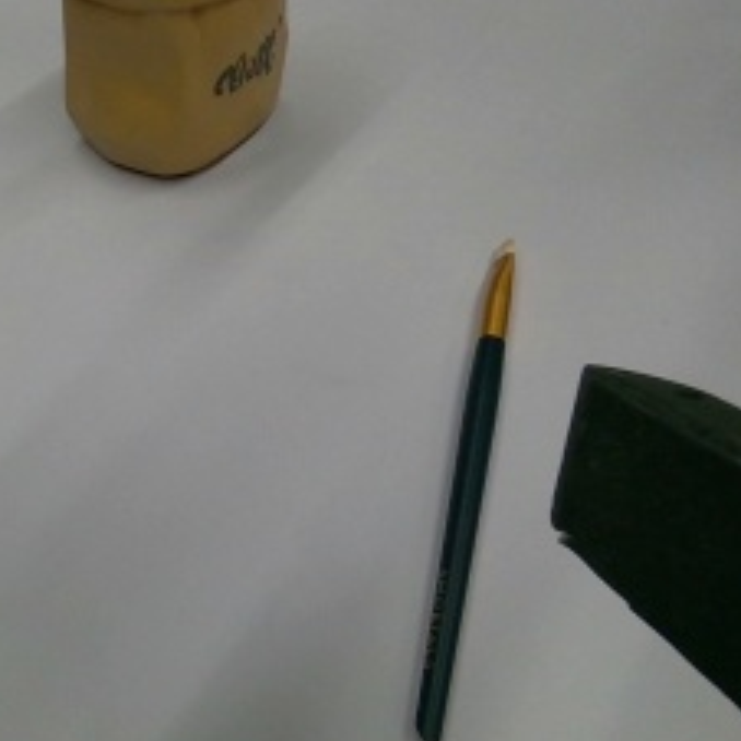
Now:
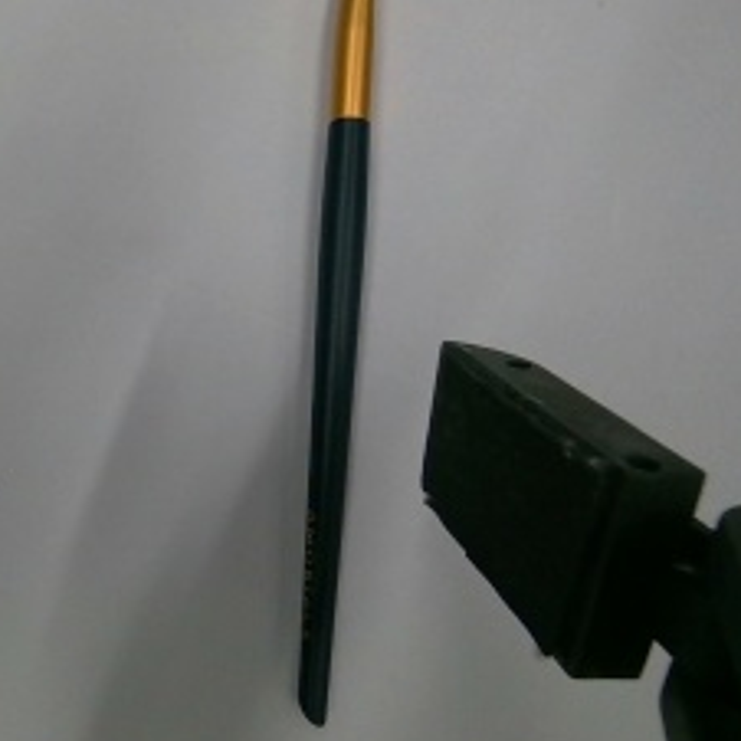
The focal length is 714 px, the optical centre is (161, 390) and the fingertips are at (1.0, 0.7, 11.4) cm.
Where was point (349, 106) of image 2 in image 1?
[493, 332]
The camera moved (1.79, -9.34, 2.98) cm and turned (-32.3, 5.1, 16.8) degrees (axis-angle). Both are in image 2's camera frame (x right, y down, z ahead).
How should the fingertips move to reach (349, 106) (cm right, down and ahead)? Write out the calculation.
Match in image 1: (493, 332)
Lens distortion: small
With the camera's turn undone = (493, 332) rotated by (32.3, -5.1, -16.8) degrees = (394, -250)
Parallax in y = -250 - 106 = -356 px
Pixels from centre = -250 - 390 = -640 px
Depth = (focal length × move down - pixels from centre × move ahead) / parallax = (714 × (-9.34) - (-640) × 2.98) / (-356) = (-6668.76 - (-1907.2)) / (-356) = -4761.56 / (-356) = 13.4 cm
Right of the camera = (x - centre x) × depth / focal length = (349 - 161) × 13.4 / 714 = 3.5 cm
Down from the camera = (y - centre y) × depth / focal length = (106 - 390) × 13.4 / 714 = -5.3 cm
Offset = (right, down, depth) - fingertips = (3.5, -5.3, 13.4) - (1.0, 0.7, 11.4) = (2.5, -6.0, 2.0) cm
Between the fingers? no
